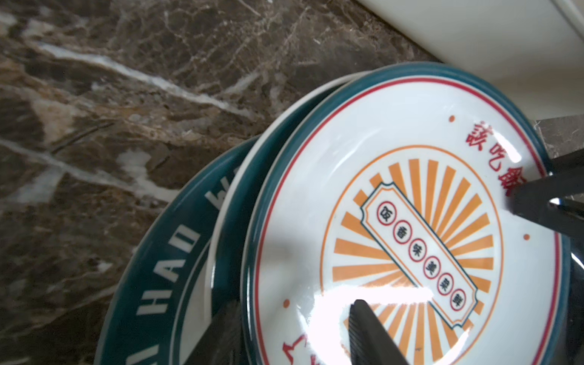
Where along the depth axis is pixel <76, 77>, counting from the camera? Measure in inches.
Approximately 3.7 in.

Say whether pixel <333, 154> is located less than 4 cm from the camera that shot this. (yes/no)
No.

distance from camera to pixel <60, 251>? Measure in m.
Approximately 0.091 m.

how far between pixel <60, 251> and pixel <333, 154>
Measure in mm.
Approximately 107 mm.

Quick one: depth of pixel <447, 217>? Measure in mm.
Approximately 138 mm.

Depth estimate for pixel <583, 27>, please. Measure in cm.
Approximately 13.4 cm.

